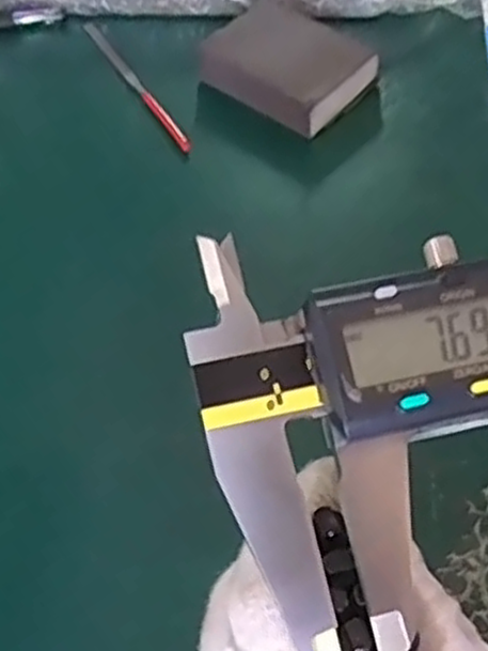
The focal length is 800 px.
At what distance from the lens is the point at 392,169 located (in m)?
0.492

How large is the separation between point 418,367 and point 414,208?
0.339m

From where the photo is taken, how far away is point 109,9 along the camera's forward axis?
0.587m

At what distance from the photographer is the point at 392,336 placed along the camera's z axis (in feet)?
0.496

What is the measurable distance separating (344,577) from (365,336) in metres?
0.045

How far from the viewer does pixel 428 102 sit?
0.523 m

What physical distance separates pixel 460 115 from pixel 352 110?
0.222 feet

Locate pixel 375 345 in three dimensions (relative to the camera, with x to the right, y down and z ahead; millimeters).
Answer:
(25, 4, 150)

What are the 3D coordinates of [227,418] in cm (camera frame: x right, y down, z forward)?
(-0.3, 1.8, 14.8)

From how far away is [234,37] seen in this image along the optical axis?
52.2 cm

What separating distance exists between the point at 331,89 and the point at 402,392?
39.2cm

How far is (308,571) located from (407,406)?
3.5cm

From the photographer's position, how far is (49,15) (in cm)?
59.9

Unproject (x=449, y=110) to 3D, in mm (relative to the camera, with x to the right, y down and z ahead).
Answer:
(130, -134, 519)

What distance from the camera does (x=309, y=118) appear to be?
49.6 cm

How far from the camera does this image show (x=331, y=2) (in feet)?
1.849

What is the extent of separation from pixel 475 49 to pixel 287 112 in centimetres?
14.4

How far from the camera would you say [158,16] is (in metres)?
0.588
